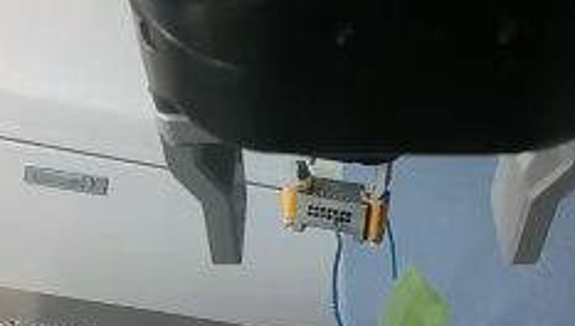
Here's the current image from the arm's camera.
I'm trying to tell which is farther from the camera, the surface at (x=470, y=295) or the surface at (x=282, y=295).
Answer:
The surface at (x=282, y=295)
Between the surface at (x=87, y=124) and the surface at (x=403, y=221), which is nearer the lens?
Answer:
The surface at (x=403, y=221)
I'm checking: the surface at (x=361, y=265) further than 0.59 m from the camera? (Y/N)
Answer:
Y
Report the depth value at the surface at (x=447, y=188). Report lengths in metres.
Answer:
Approx. 1.088 m
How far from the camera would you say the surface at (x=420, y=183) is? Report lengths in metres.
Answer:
Approx. 1.099 m
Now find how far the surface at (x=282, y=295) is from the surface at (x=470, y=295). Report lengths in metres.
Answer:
Approx. 0.341 m
